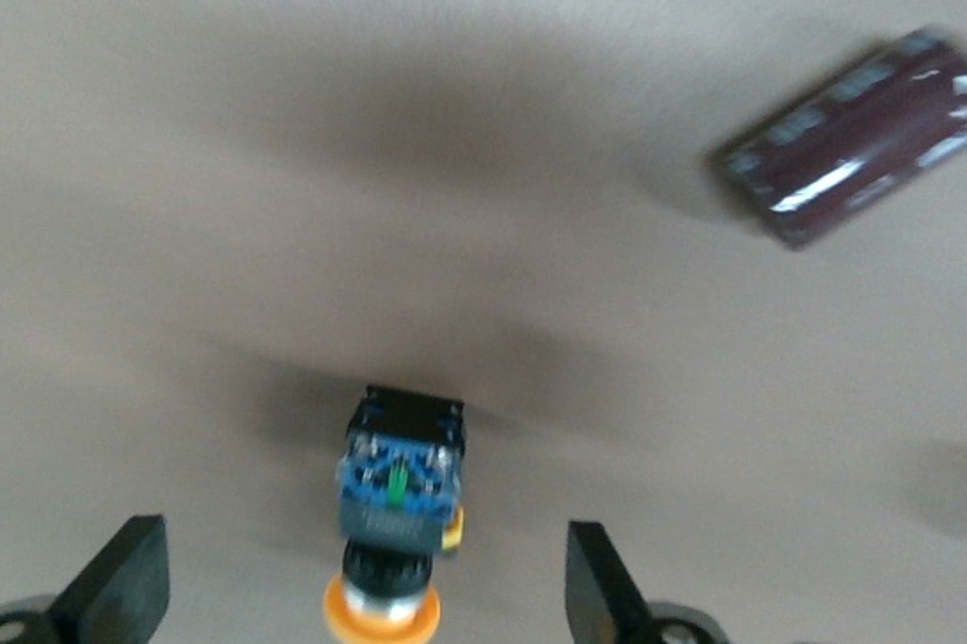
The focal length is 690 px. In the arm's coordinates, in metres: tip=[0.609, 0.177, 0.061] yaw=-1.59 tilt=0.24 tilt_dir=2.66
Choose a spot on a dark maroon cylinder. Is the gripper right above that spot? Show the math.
Dark maroon cylinder: pixel (856, 144)
Spot straight below the gripper: (393, 447)
Offset right in the image: about 0.111 m
Offset up in the image: about 0.089 m
Image right, in the arm's axes = (cos(yaw), sin(yaw)) = (cos(-1.59), sin(-1.59)) = (-0.019, -1.000)
Image up, in the arm's axes = (-sin(yaw), cos(yaw)) = (1.000, -0.019)
Move = offset right * image right + offset up * image up = 0.111 * (-0.019, -1.000) + 0.089 * (1.000, -0.019) = (0.087, -0.113) m
Target = tip + move = (0.609, 0.177) + (0.087, -0.113) = (0.696, 0.064) m
Length of the move = sqrt(0.087^2 + (-0.113)^2) = 0.143 m
Lined up (within 0.02 m)? 0.143 >= 0.02, so no
